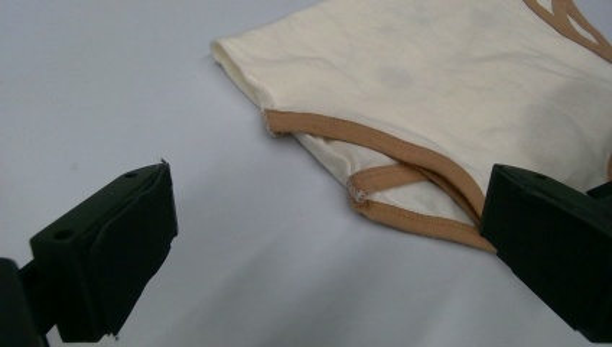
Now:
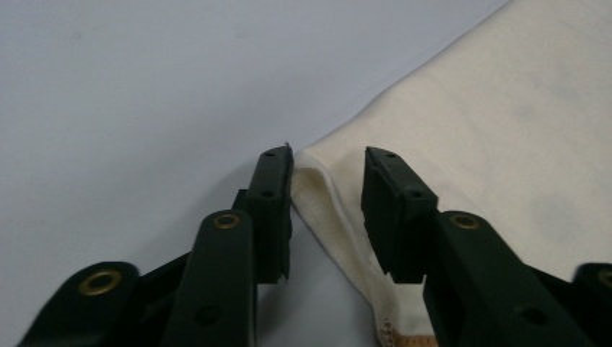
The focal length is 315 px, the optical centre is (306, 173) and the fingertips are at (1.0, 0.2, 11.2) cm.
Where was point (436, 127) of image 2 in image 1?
[319, 32]
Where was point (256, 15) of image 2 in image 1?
out of view
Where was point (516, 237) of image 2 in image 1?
[364, 85]
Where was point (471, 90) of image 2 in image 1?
[348, 15]
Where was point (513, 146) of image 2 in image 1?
[372, 43]
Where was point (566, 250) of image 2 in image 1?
[397, 92]
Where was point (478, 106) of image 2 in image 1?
[351, 23]
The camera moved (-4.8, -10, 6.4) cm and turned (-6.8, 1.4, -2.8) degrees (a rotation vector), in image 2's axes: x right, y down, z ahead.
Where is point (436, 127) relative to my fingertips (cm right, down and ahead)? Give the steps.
Same point in image 1: (319, 32)
Lens distortion: small
Without the rotation = (319, 32) rotated by (6.8, -1.4, 2.8) degrees = (320, -15)
Parallax in y = -15 − 127 = -142 px
Pixels from centre = -15 − 173 = -188 px
Depth = (focal length × move down − pixels from centre × move ahead) ÷ parallax = (315 × (-10) − (-188) × 6.4) ÷ (-142) = (-3150 − (-1203.2)) ÷ (-142) = -1946.8 ÷ (-142) = 13.7 cm
Right of the camera = (x − centre x) × depth ÷ focal length = (436 − 306) × 13.7 ÷ 315 = 5.7 cm
Down from the camera = (y − centre y) × depth ÷ focal length = (127 − 173) × 13.7 ÷ 315 = -2.0 cm
From the fingertips = (right, down, depth) − fingertips = (5.7, -2.0, 13.7) − (1.0, 0.2, 11.2) = (4.7, -2.2, 2.5) cm
Would the fingertips close on that exact spot? no
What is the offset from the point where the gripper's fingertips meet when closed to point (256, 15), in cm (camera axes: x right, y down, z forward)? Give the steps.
Same point in image 1: out of view, so can't triangulate
Estimated depth ≈ 14.5 cm
Right of the camera = (x − centre x) × depth ÷ focal length = (256 − 306) × 14.5 ÷ 315 = -2.3 cm
Down from the camera = (y − centre y) × depth ÷ focal length = (15 − 173) × 14.5 ÷ 315 = -7.3 cm
From the fingertips = (right, down, depth) − fingertips = (-2.3, -7.3, 14.5) − (1.0, 0.2, 11.2) = (-3.3, -7.5, 3.3) cm
Would the fingertips close on that exact spot? no
